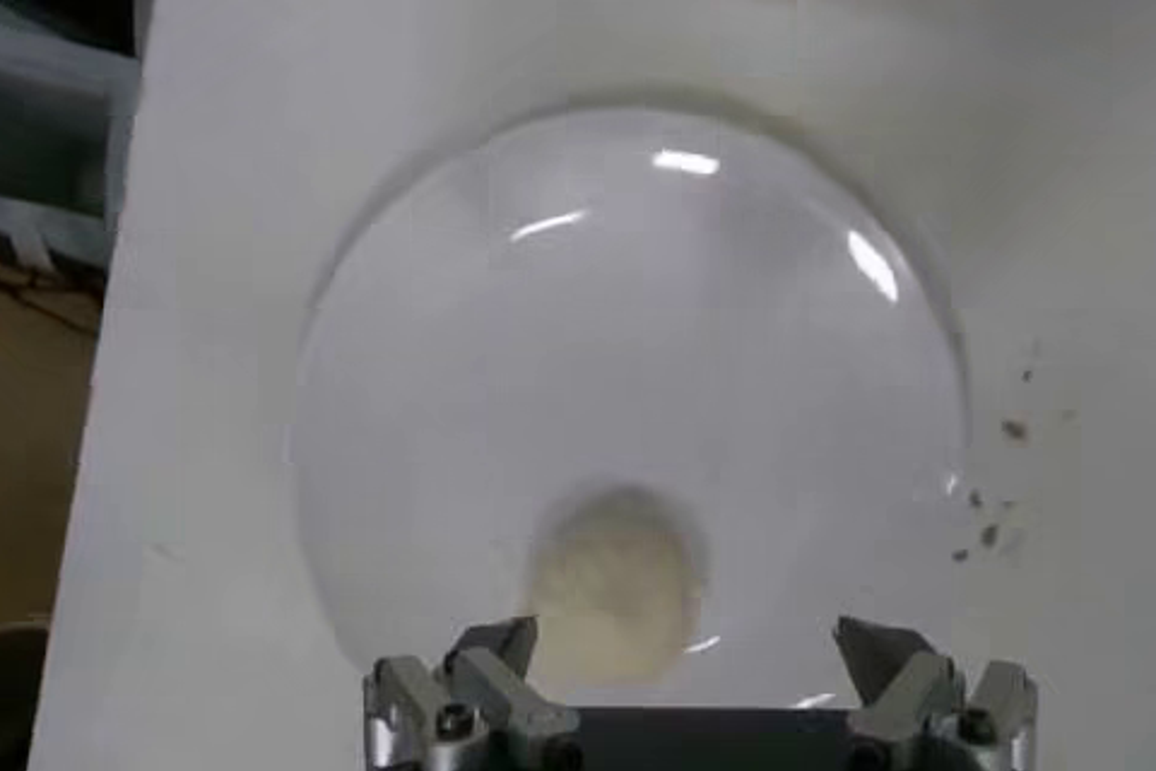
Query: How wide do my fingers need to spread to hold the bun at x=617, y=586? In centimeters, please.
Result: Edge to edge, the bun at x=617, y=586 spans 8.8 cm.
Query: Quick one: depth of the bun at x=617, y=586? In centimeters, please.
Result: From the lens, the bun at x=617, y=586 is about 38.7 cm away.
